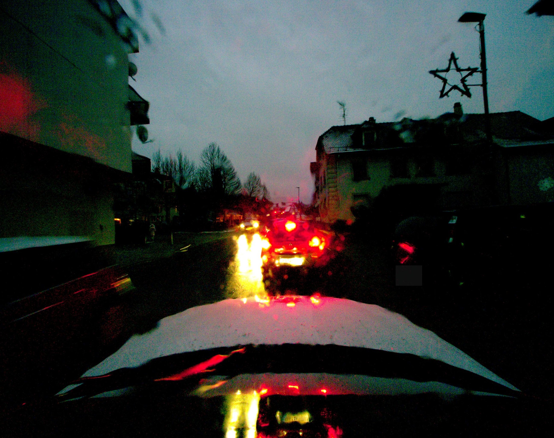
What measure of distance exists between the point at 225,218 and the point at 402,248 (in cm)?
3766

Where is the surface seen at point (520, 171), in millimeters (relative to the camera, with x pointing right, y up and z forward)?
(16862, 3235, 14616)

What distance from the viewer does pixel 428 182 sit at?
15232 mm

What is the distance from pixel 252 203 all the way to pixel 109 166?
132ft

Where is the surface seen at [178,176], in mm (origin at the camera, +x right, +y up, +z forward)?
(-6471, 2582, 13152)

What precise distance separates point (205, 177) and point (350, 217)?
61.1 ft

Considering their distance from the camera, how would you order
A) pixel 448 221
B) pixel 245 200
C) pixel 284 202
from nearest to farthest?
pixel 448 221 < pixel 245 200 < pixel 284 202

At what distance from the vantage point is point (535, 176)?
571 inches

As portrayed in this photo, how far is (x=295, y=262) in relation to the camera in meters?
5.19

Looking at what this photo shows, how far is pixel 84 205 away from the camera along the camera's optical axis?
805cm

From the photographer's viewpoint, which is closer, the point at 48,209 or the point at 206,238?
the point at 48,209

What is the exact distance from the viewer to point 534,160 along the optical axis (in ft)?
47.7

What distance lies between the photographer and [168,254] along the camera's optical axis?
9672 millimetres

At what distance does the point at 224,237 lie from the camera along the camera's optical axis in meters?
17.3

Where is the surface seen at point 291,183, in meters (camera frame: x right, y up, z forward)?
(0.29, 0.89, 5.50)

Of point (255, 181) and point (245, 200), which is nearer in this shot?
point (245, 200)

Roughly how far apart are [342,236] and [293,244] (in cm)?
1034

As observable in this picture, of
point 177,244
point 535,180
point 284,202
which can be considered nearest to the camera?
point 177,244

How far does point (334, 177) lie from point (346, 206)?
2.57 metres

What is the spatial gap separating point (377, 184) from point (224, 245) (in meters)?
12.8

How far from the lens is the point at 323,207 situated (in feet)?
74.6

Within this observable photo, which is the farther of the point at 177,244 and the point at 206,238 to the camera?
the point at 206,238

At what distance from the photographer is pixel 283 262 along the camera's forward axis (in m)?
5.21
